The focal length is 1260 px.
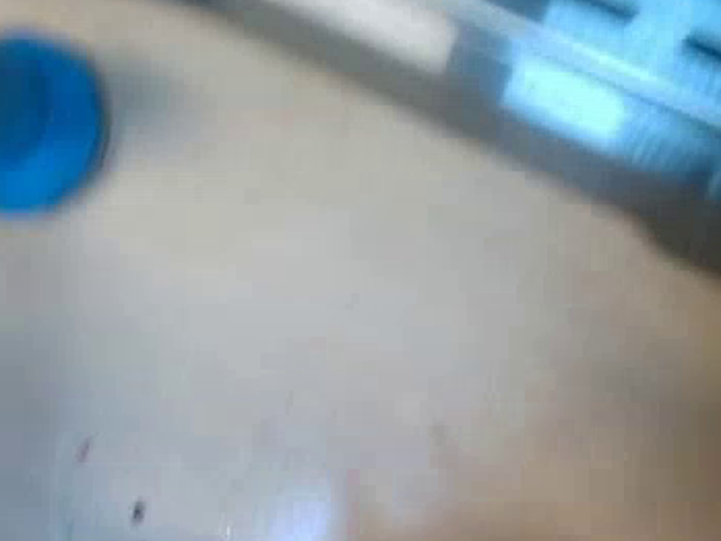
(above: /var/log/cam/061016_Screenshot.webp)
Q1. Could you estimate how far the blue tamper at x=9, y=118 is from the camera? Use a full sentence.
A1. By my estimate, the blue tamper at x=9, y=118 is 12.7 inches from the camera.

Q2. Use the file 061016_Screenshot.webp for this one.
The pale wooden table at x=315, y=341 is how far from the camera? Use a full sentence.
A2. The range from the camera to the pale wooden table at x=315, y=341 is 13.7 inches.

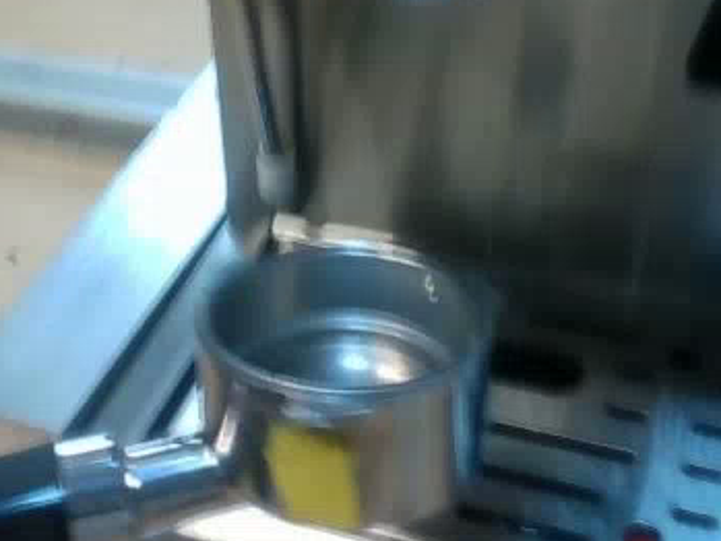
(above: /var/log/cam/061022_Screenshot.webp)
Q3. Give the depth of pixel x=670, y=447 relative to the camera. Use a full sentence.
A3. Pixel x=670, y=447 appears at a camera distance of 14.0 inches.

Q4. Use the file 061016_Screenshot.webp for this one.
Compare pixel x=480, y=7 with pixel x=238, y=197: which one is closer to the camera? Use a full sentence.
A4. Out of pixel x=480, y=7 and pixel x=238, y=197, closest to the camera is pixel x=480, y=7.

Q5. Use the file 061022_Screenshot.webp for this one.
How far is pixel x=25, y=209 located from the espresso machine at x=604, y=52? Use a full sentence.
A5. The vector from pixel x=25, y=209 to the espresso machine at x=604, y=52 has a length of 11.9 inches.

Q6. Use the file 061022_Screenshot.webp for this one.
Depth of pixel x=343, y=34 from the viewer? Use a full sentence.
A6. Pixel x=343, y=34 lies at roughly 15.0 inches from the camera.

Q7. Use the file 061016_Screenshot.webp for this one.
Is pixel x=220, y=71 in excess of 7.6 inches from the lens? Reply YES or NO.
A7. YES

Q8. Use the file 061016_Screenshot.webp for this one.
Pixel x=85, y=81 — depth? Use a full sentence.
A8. The z-distance from the camera to pixel x=85, y=81 is 13.8 inches.

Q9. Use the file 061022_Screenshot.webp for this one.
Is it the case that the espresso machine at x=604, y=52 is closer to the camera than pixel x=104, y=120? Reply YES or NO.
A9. YES

